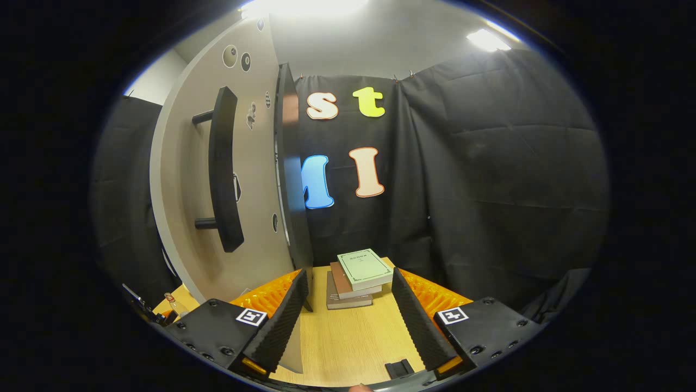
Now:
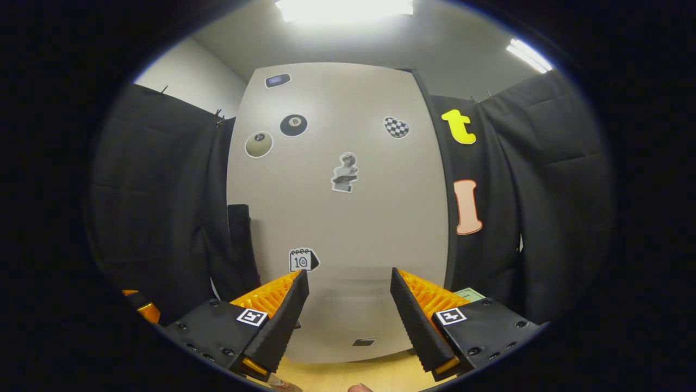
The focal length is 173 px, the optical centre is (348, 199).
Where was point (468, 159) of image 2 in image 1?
[374, 130]
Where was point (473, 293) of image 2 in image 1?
[373, 250]
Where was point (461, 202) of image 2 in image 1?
[361, 168]
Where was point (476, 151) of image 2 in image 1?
[383, 122]
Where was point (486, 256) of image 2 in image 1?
[394, 218]
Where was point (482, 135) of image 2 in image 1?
[394, 109]
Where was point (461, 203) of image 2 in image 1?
[360, 168]
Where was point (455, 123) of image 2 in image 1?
[365, 99]
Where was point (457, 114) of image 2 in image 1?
[370, 91]
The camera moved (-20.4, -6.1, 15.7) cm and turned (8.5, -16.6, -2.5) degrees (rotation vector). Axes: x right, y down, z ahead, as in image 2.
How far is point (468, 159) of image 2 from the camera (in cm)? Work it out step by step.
In image 1: (374, 130)
Lens distortion: too large to triangulate
Estimated depth: about 71.5 cm
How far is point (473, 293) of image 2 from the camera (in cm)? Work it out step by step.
In image 1: (373, 250)
Lens distortion: too large to triangulate
Estimated depth: about 44.8 cm
